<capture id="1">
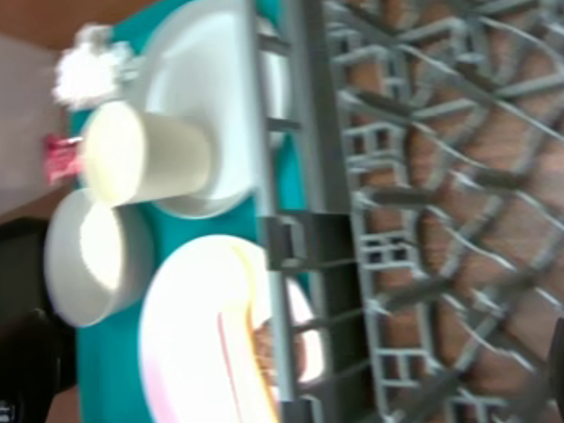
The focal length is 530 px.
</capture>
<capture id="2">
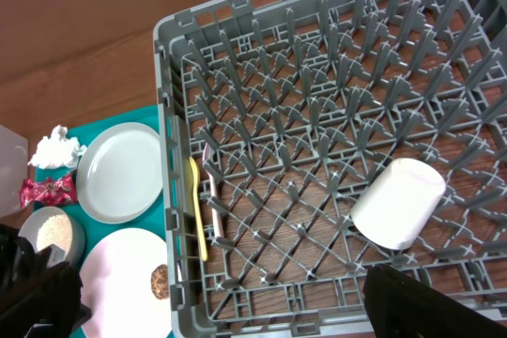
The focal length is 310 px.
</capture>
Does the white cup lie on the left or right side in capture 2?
Right.
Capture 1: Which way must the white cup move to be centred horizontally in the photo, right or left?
Right.
